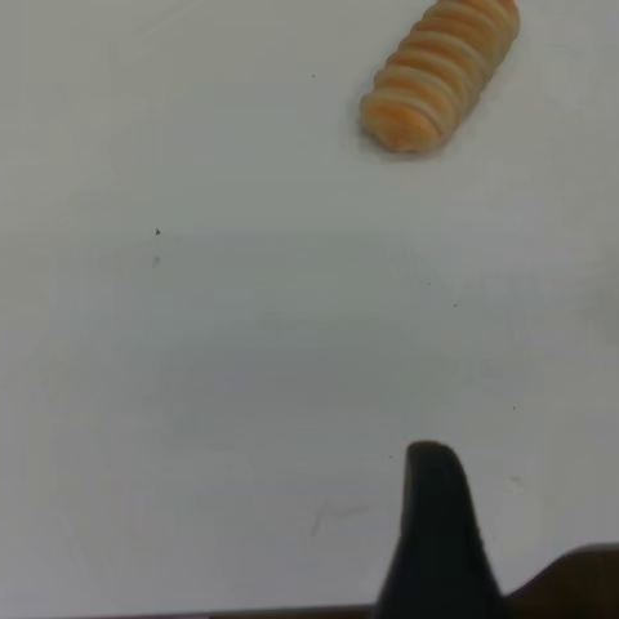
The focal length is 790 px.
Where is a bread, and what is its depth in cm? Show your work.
Location: (430, 84)
Edge pixels: (403, 40), (479, 95)
Apparent span = √((479 − 403)² + (95 − 40)²) = 94 px
True span ≈ 6.3 cm
Depth = focal length × true span / apparent span = 790 × 6.3 / 94 = 52.9 cm
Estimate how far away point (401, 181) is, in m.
0.518
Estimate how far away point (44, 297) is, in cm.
48.3
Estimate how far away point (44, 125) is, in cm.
54.3
